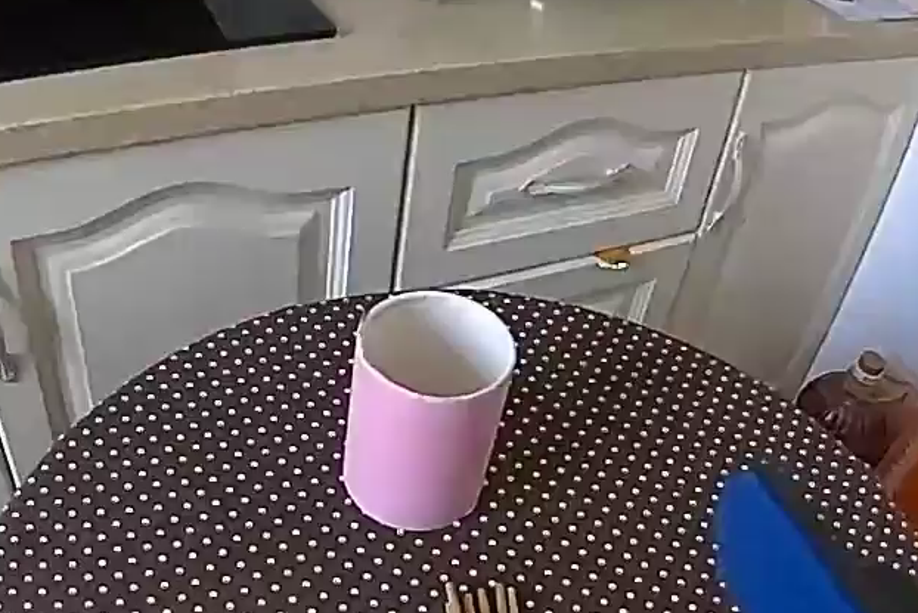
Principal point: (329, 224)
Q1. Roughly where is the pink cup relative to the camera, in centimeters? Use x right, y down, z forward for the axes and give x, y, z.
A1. 4.6, 7.3, 48.7

